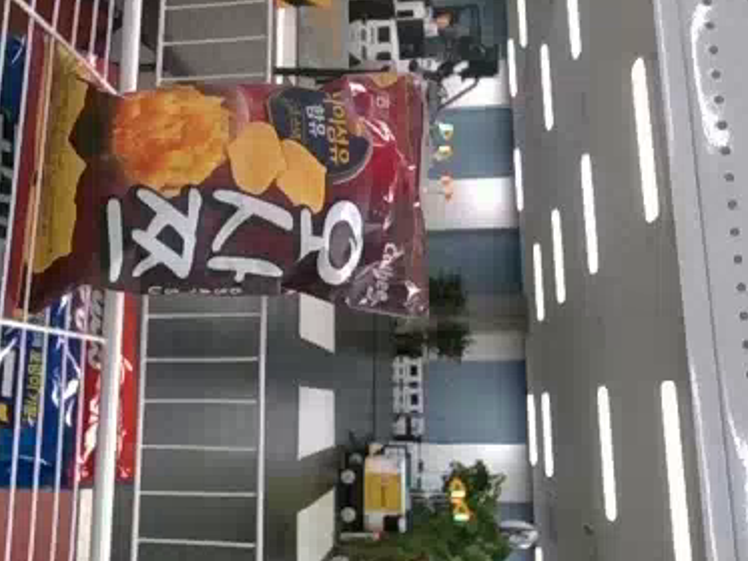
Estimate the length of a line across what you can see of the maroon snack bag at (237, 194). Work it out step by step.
Physical size ≈ 21.8 cm
Opposite edges: (43, 194), (418, 194)
Size in the image = 418 - 43 = 375 px
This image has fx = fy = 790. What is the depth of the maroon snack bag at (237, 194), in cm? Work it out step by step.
Distance from the camera = focal length · physical size / size in the image = 790 · 21.8 / 375 = 45.9 cm
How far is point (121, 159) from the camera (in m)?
0.404
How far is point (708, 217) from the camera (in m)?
0.457
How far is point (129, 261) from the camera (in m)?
0.403
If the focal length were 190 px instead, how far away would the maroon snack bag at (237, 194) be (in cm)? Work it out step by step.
Distance from the camera = focal length · physical size / size in the image = 190 · 21.8 / 375 = 11.0 cm
